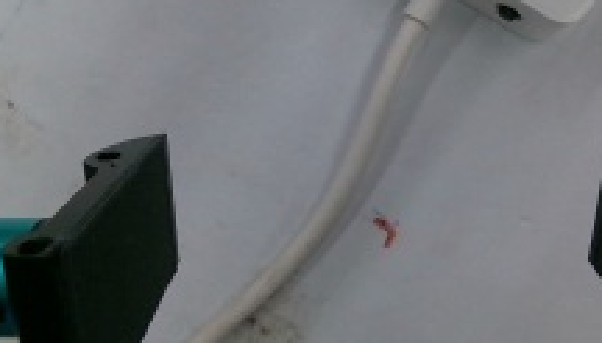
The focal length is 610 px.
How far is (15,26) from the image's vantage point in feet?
0.710

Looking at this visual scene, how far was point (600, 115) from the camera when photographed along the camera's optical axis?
20.4 cm

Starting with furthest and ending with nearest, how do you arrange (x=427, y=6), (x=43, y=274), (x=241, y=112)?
(x=241, y=112) → (x=427, y=6) → (x=43, y=274)

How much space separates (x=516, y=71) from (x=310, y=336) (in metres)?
0.117

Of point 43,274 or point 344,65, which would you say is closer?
point 43,274

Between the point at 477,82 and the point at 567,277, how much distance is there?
0.075 metres

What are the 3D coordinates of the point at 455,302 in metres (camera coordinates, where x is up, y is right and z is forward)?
(-0.046, 0.055, 0.210)

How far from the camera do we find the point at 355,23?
0.682ft

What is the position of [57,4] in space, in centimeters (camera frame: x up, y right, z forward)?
(5.8, -8.5, 21.5)

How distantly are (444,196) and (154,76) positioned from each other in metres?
0.109

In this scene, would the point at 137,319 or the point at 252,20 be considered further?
the point at 252,20

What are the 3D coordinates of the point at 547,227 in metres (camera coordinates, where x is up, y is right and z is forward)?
(-0.019, 0.086, 0.207)

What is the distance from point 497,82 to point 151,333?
0.150 meters

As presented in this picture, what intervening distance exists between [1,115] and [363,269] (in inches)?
5.46

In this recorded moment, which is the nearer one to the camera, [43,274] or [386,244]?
[43,274]

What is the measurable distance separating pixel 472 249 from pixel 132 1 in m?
0.147

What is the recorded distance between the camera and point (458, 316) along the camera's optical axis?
0.211m

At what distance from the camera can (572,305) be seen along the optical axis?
0.207 metres

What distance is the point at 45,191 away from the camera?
0.717 ft

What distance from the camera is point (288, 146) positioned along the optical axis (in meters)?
0.212

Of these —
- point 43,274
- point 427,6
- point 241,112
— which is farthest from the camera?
point 241,112

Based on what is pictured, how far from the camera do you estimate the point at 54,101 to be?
0.217 metres

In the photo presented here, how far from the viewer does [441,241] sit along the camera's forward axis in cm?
21.0
